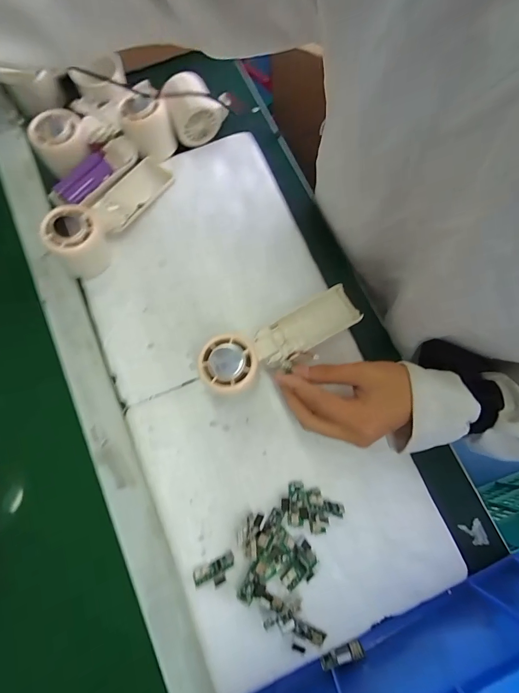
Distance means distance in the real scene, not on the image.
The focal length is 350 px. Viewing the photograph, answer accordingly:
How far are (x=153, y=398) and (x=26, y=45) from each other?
307 mm

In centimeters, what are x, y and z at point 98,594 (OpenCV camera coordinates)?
(-27.6, 42.6, 60.9)

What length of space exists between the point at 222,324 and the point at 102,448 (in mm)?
178

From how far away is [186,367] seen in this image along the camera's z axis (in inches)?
14.81

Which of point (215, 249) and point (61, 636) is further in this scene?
point (61, 636)

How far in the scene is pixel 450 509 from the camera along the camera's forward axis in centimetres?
35.9

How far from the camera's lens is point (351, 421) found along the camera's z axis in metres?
0.303

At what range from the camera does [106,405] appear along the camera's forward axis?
0.374 m

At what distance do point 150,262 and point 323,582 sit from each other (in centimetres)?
36.7

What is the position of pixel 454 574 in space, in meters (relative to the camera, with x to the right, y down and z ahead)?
(0.182, 0.213, 0.331)

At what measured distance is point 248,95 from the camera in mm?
449

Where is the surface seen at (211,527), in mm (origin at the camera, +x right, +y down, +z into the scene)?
(-46, 172, 337)

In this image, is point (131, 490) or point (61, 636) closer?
point (131, 490)

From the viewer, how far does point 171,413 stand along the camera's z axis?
360 mm

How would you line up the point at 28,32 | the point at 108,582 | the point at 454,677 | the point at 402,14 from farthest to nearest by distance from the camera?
the point at 108,582
the point at 28,32
the point at 454,677
the point at 402,14

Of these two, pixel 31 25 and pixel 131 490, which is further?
pixel 131 490

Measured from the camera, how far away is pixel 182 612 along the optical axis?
316 millimetres

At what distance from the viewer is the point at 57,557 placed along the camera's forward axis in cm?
62.7

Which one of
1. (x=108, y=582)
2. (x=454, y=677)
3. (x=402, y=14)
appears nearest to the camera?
(x=402, y=14)

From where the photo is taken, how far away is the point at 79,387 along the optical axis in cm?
37.7

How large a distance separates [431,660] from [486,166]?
1.151 ft

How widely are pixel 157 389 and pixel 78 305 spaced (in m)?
0.137

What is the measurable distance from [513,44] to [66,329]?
1.396 ft
